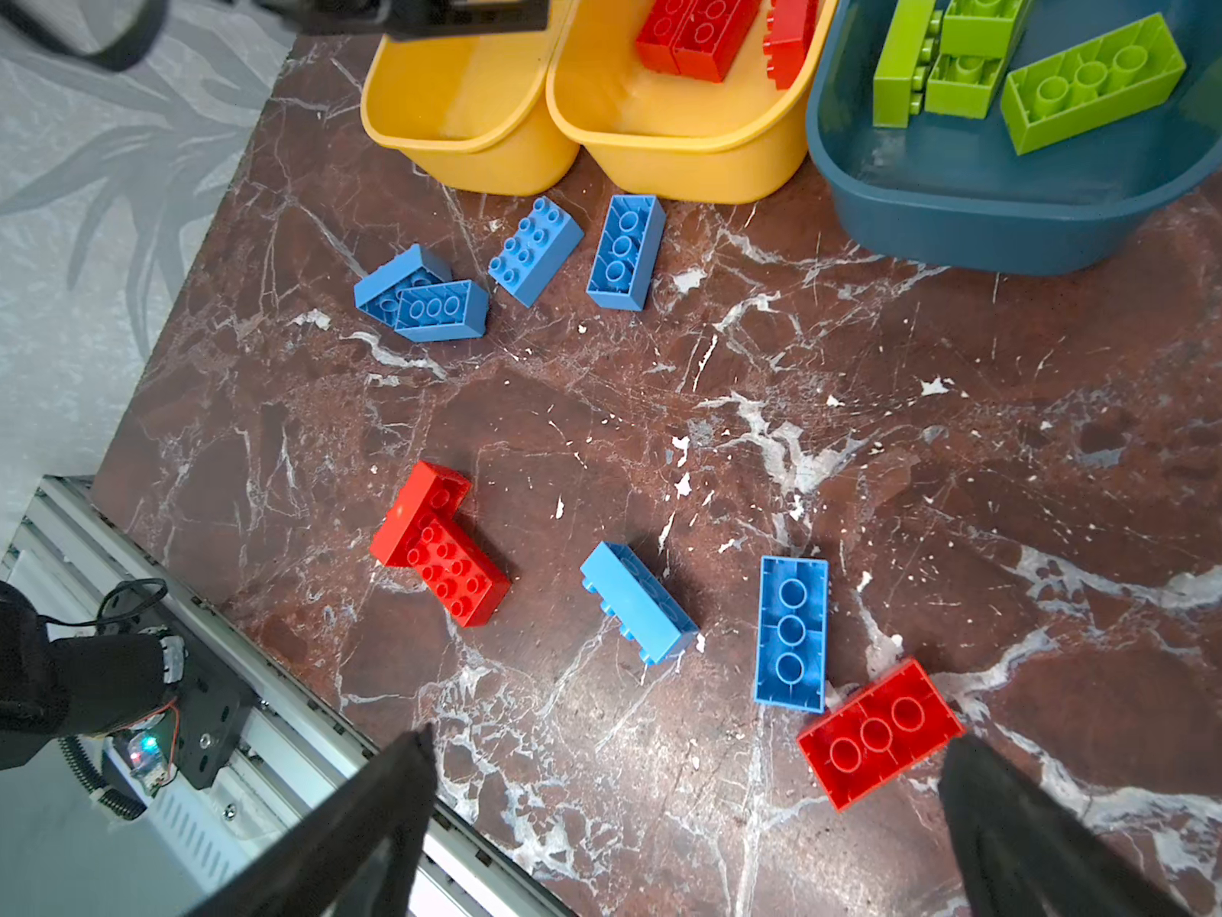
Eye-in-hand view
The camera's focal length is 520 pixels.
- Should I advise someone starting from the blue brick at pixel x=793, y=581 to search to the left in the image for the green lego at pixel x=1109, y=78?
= no
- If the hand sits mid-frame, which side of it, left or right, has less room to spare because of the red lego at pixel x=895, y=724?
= right
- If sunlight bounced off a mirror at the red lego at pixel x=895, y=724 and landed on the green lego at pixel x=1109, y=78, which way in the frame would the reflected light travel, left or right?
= right
